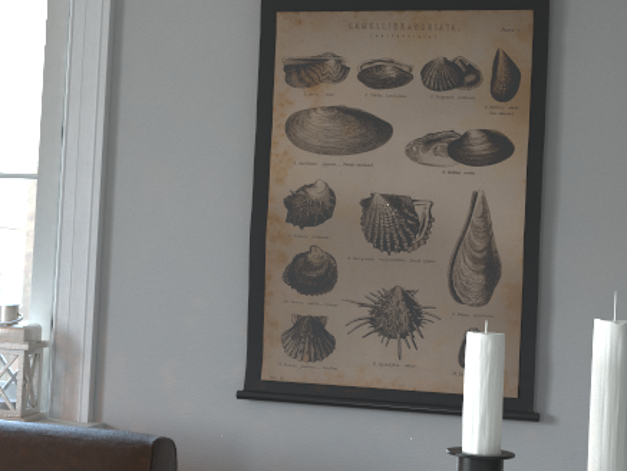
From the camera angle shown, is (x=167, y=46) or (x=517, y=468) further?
(x=167, y=46)

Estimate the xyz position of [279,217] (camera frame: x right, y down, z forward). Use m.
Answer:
(-0.09, -0.05, 3.39)

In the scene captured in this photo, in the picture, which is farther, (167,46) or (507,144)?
(167,46)

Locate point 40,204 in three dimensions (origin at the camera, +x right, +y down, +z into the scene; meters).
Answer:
(-0.79, -0.09, 3.63)

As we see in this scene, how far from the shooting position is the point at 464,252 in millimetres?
3282

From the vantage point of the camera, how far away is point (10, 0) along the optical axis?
3683mm

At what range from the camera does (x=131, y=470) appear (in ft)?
9.40

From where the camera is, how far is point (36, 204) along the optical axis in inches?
143

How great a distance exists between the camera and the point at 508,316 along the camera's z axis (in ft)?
10.7

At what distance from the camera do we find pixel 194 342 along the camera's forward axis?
347cm

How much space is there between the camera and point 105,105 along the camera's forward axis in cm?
352

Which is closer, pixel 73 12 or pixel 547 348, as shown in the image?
pixel 547 348

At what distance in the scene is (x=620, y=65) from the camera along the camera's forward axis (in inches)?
128

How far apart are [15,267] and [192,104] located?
71cm

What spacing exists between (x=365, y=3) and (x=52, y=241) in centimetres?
111

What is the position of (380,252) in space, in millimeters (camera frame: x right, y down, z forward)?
(174, 43, 3327)

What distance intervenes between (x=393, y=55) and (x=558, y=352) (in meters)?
0.87

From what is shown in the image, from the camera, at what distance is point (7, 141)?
366 cm

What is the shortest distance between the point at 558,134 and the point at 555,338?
52 cm

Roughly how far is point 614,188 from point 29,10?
1.73m

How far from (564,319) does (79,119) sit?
1430mm
